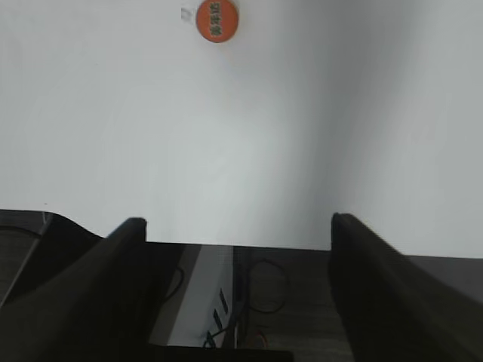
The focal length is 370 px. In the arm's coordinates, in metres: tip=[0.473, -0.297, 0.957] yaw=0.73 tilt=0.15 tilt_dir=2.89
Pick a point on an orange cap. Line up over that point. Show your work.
Orange cap: at (216, 15)
Going straight down, the gripper lands at: (254, 134)
Gap right in the picture: about -0.026 m
Gap up in the picture: about 0.084 m
Picture right, in the arm's axes = (cos(yaw), sin(yaw)) = (cos(0.73), sin(0.73)) = (0.745, 0.667)
Picture up, in the arm's axes = (-sin(yaw), cos(yaw)) = (-0.667, 0.745)
Move = gap right * picture right + gap up * picture up = -0.026 * (0.745, 0.667) + 0.084 * (-0.667, 0.745) = (-0.075, 0.045) m
New position = tip + move = (0.473, -0.297) + (-0.075, 0.045) = (0.398, -0.252) m
Length of the move = sqrt((-0.075)^2 + 0.045^2) = 0.087 m
Lined up already (within 0.02 m)? 0.087 >= 0.02, so no
